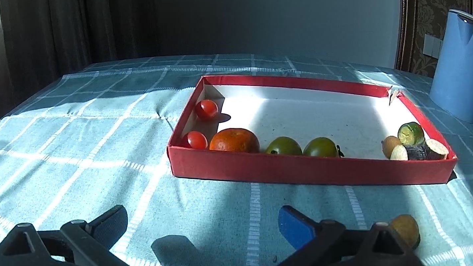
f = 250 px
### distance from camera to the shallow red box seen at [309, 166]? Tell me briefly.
Around 19.3cm.

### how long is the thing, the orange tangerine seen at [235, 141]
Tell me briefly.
Maybe 4.2cm.

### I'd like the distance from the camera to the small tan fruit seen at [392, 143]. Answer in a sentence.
It's about 21.4cm away.

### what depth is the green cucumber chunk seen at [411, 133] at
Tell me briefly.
22.1cm or so.

